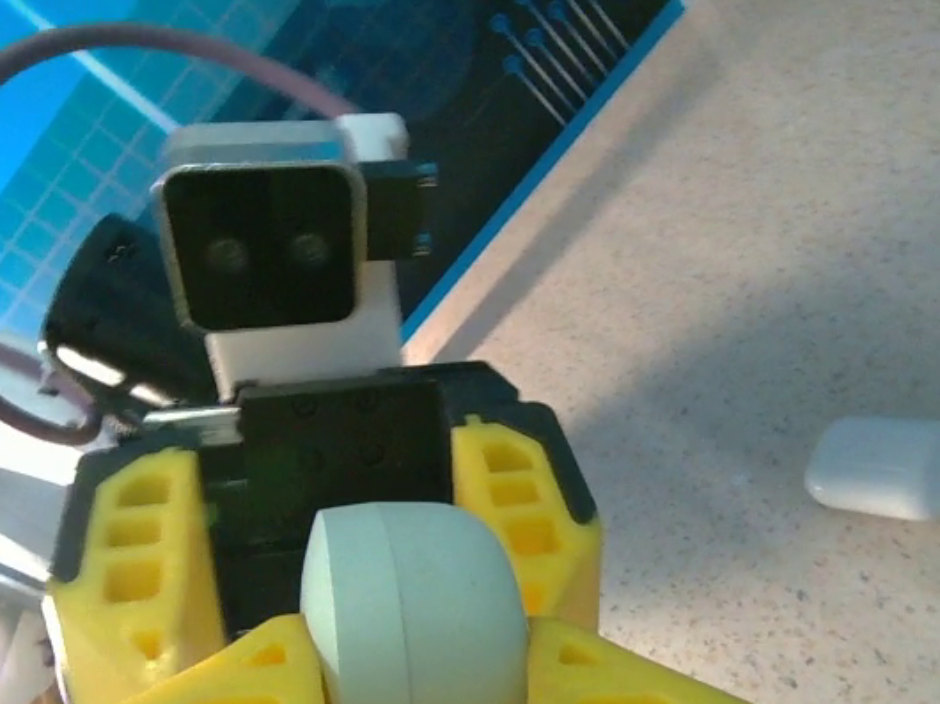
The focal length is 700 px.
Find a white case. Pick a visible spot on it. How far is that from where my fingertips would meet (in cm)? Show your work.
Where the fingertips would meet: at (427, 662), depth ≈ 9.3 cm
White case: at (891, 465), depth ≈ 28.5 cm
Ahead = object depth - fingertip depth = 28.5 - 9.3 = 19.2 cm
Right of the fingertips ≈ 19.5 cm
Down from the fingertips ≈ -0.9 cm
Straight-line distance = √(ahead² + right² + down²) = √(19.2² + 19.5² + (-0.9)²) = 27.4 cm
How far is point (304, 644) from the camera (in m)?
0.083
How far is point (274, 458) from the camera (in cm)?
18.1
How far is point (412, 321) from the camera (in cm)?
82.2
